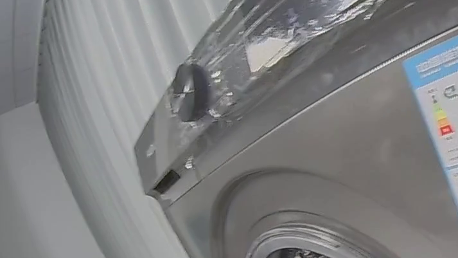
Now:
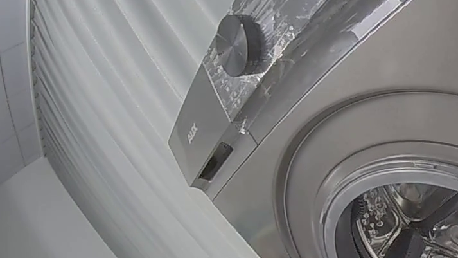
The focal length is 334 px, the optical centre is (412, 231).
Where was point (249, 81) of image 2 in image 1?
[195, 127]
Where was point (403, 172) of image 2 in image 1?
[315, 243]
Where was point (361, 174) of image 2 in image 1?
[282, 233]
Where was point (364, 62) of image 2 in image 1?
[285, 141]
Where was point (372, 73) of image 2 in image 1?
[291, 153]
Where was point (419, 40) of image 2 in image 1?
[329, 136]
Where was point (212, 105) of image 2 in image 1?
[167, 134]
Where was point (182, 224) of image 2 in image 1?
[150, 206]
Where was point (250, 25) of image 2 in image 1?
[200, 78]
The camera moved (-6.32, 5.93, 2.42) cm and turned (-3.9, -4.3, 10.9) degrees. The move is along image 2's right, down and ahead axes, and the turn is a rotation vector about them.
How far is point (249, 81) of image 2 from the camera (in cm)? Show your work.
Same point in image 1: (195, 127)
Lens distortion: too large to triangulate
Depth: about 29.2 cm
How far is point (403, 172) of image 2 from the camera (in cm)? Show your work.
Same point in image 1: (315, 243)
Lens distortion: small
Without the rotation = (315, 243) rotated by (3.9, 4.3, -10.9) degrees = (343, 236)
Parallax in y = 236 - 172 = 64 px
Pixels from centre = 236 - 231 = 5 px
Depth = (focal length * move down - pixels from centre * move ahead) / parallax = (334 * 5.93 - 5 * 2.42) / 64 = (1980.62 - 12.1) / 64 = 1968.52 / 64 = 30.8 cm
